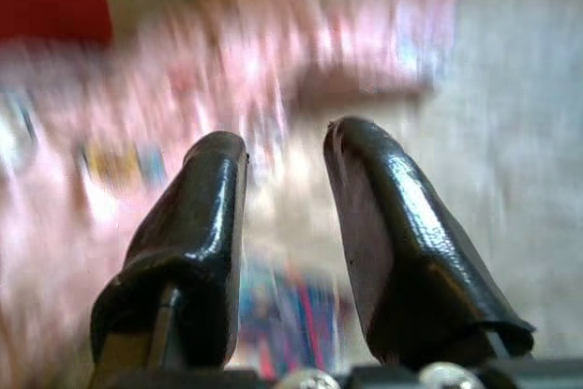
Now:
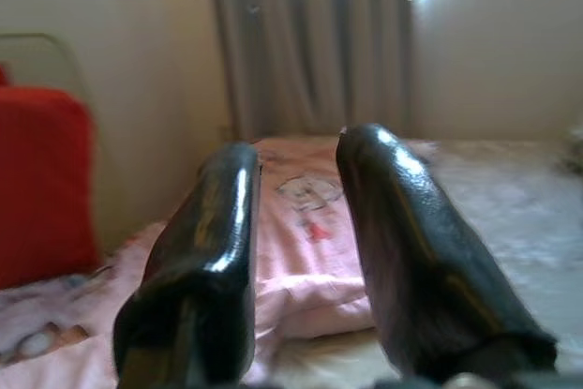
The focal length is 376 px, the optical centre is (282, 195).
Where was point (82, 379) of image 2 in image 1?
[124, 97]
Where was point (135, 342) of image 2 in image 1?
on the gripper
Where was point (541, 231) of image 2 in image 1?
[558, 32]
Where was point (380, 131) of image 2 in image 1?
on the gripper
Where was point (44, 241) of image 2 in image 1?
out of view
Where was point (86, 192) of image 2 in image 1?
out of view
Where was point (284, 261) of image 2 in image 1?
[303, 34]
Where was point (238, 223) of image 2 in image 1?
moved
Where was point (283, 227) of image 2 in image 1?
[303, 6]
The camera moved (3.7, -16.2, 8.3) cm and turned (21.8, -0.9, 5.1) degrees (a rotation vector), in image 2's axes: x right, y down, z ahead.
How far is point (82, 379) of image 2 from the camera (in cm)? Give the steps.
Match in image 1: (124, 97)
Lens distortion: small
Without the rotation = (124, 97) rotated by (-21.8, 0.9, -5.1) degrees = (132, 256)
Shift in y = 256 - 379 = -123 px
Pixels from centre = 256 - 195 = 61 px
Depth = (focal length · move down - pixels from centre · move ahead) / shift = (376 · (-16.2) - 61 · 8.3) / (-123) = (-6091.2 - 506.3) / (-123) = -6597.5 / (-123) = 53.6 cm
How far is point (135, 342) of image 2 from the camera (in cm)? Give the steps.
Match in image 1: it moves with the camera, so can't triangulate
Estimated depth ≈ 6.8 cm
